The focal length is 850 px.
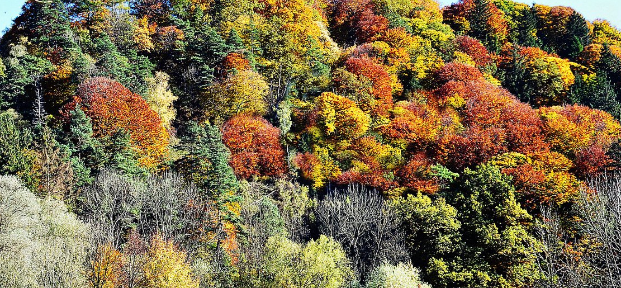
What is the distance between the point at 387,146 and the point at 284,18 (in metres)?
25.1

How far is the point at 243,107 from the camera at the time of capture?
67788 millimetres

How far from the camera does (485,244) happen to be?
46296 mm

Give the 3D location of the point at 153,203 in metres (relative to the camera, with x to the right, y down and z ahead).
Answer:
(-9.26, 3.65, 52.84)

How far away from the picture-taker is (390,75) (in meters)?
71.1

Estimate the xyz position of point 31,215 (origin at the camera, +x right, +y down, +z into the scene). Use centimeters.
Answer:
(-1405, 374, 4599)

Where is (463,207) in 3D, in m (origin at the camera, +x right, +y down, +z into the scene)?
(8.73, 3.62, 47.77)

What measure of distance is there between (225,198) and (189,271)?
45.1ft

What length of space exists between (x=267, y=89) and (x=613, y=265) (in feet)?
134

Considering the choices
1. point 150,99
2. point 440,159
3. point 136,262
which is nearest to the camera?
point 136,262

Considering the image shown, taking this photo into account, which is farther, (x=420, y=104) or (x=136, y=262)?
(x=420, y=104)

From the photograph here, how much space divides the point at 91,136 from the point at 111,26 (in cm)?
1959

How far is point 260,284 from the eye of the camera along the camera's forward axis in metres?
44.0

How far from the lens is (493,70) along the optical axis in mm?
74719

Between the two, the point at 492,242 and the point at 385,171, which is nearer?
the point at 492,242

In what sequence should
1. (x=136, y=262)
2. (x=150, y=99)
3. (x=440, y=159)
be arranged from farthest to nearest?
(x=150, y=99)
(x=440, y=159)
(x=136, y=262)

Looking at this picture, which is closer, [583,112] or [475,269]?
[475,269]

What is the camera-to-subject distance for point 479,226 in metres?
46.7

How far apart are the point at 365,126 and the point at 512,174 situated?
14.5m

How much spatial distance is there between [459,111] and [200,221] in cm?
2274

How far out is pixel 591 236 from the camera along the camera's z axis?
128 ft

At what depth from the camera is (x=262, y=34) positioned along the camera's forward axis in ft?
257

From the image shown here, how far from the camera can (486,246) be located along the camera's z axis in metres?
46.6
